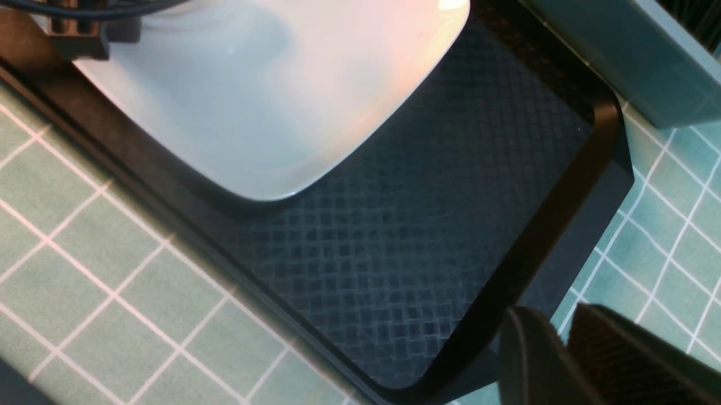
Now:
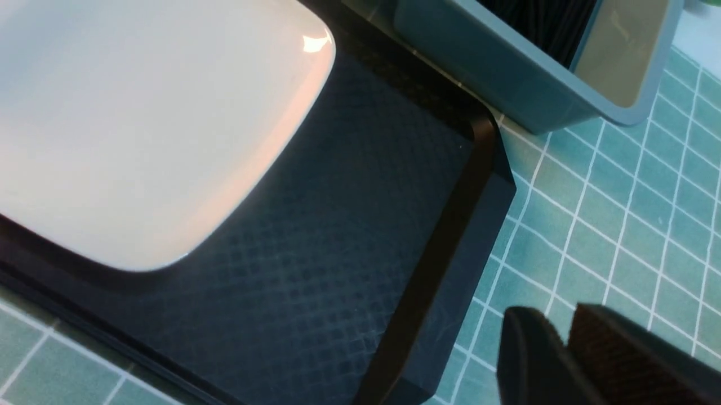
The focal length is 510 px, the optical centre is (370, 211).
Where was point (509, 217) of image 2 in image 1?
[620, 209]
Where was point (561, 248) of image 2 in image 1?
[667, 251]
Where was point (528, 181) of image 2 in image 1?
[644, 176]
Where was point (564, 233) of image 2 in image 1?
[672, 236]
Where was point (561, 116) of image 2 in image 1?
[690, 113]
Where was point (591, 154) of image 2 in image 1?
[715, 159]
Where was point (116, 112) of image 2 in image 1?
[249, 45]
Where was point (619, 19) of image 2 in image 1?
out of view
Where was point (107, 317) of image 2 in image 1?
[218, 238]
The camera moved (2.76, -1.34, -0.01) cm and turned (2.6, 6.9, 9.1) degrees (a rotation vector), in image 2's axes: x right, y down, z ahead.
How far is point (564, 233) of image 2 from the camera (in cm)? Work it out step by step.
Same point in image 1: (672, 236)
Lens distortion: small
Corrected for the turn = (672, 236) rotated by (-2.6, -6.9, -9.1) degrees = (597, 216)
Disparity in x = 597 - 564 = 33 px
Pixels from centre = 597 - 370 = 227 px
Depth = (focal length × move right - pixels from centre × move ahead) / disparity = (510 × 2.76 - 227 × (-0.01)) / 33 = (1407.6 - (-2.27)) / 33 = 1409.87 / 33 = 42.7 cm
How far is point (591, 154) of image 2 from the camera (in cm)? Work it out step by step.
Same point in image 1: (715, 159)
Lens distortion: small
Corrected for the turn = (715, 159) rotated by (-2.6, -6.9, -9.1) degrees = (621, 140)
Disparity in x = 621 - 591 = 30 px
Pixels from centre = 621 - 370 = 251 px
Depth = (focal length × move right - pixels from centre × move ahead) / disparity = (510 × 2.76 - 251 × (-0.01)) / 30 = (1407.6 - (-2.51)) / 30 = 1410.11 / 30 = 47.0 cm
